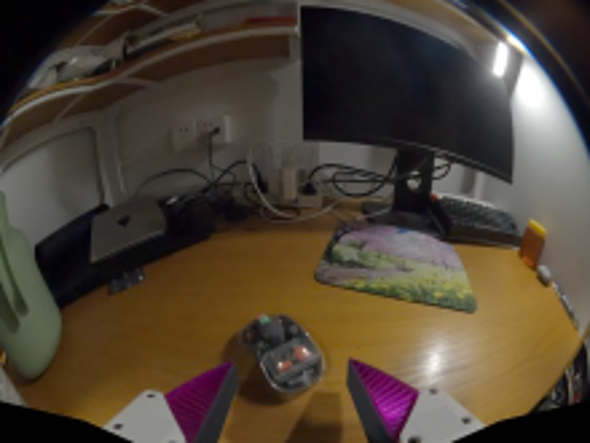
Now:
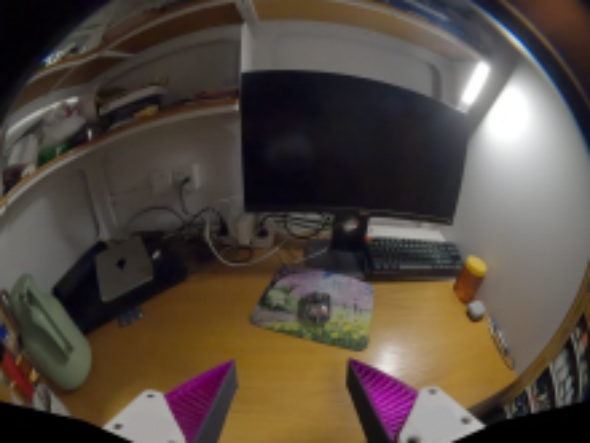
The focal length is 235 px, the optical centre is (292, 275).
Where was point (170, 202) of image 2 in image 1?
[192, 164]
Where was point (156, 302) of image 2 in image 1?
[168, 262]
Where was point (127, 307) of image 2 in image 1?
[124, 268]
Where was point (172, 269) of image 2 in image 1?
[194, 224]
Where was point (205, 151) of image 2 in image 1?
[239, 102]
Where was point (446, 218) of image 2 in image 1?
[507, 176]
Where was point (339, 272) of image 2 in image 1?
[413, 229]
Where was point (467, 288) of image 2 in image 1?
[532, 253]
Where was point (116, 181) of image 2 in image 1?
[130, 142]
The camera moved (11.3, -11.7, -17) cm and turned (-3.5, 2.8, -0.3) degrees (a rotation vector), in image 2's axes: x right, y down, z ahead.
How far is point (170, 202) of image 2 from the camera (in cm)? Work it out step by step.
Same point in image 1: (192, 164)
Lens distortion: too large to triangulate
Estimated depth ~ 74.8 cm
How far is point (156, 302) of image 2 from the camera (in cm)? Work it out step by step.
Same point in image 1: (168, 262)
Lens distortion: too large to triangulate
Estimated depth ~ 53.7 cm
